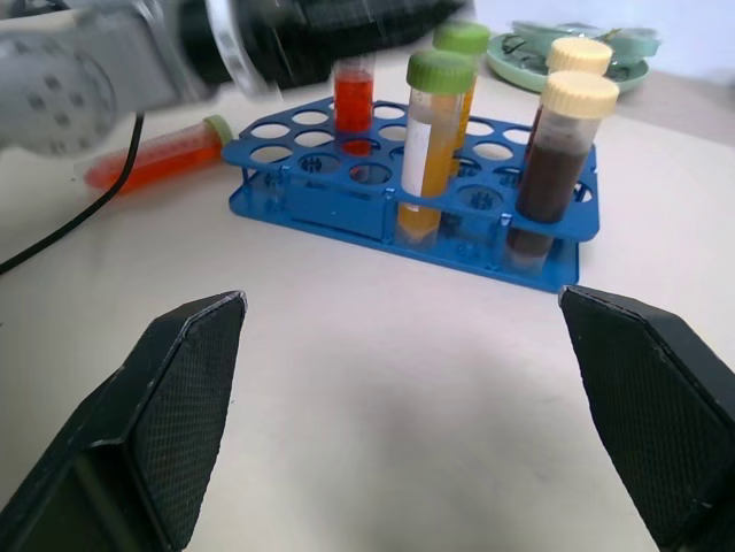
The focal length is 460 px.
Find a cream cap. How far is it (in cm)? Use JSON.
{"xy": [575, 94], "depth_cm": 21.1}
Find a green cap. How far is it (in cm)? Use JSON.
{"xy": [438, 71], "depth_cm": 22.0}
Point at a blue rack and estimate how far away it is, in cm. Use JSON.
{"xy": [304, 184], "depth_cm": 28.6}
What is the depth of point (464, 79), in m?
0.225
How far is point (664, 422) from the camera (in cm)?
6.7
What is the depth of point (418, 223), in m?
0.280
